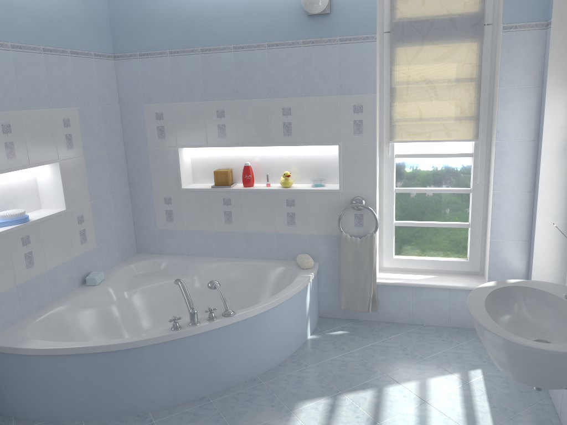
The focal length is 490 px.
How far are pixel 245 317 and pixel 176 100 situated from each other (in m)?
1.77

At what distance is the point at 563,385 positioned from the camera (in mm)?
1690

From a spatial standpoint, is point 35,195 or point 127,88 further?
point 127,88

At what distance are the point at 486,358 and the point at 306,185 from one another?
172 centimetres

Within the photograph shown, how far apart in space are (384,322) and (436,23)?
2134 mm

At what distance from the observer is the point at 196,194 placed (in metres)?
3.84

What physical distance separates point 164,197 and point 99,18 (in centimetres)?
139

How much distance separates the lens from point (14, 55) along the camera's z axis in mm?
2836

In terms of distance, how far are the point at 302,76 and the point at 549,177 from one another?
173 centimetres

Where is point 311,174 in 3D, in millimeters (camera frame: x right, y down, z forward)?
(214, -294, 3755)

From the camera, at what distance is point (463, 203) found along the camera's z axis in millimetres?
3522

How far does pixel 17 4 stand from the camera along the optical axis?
2853mm

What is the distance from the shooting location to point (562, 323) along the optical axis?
1.95 meters

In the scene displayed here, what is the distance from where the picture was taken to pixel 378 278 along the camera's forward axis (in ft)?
11.9

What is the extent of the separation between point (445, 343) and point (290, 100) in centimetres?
198

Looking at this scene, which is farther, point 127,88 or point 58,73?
point 127,88

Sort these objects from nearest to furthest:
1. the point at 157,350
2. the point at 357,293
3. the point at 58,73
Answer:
the point at 157,350 → the point at 58,73 → the point at 357,293

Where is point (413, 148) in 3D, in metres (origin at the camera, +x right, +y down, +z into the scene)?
(0.94, -0.46, 3.52)

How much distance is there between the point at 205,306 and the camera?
3.69m

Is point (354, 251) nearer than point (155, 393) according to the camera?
No

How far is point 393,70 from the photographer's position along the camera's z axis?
134 inches

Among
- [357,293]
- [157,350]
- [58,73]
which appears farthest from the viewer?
[357,293]

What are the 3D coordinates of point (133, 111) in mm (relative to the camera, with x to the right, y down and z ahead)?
(-1164, -785, 3816)
